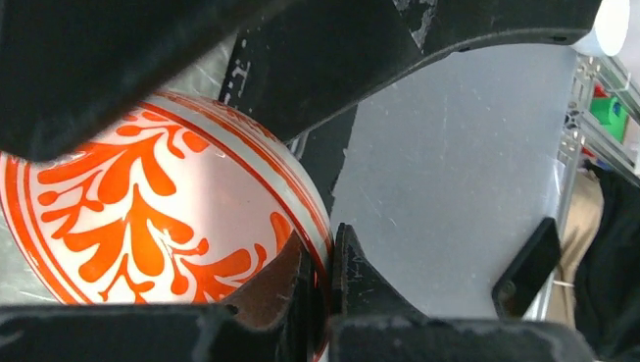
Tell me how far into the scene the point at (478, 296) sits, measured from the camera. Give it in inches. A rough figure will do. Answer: 20 in
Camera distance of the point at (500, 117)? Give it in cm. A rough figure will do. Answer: 51 cm
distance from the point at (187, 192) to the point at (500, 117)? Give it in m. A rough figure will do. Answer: 0.45 m
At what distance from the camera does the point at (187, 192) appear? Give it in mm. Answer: 159 mm
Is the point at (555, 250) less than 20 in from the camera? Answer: No
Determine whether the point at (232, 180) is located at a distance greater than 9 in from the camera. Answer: No
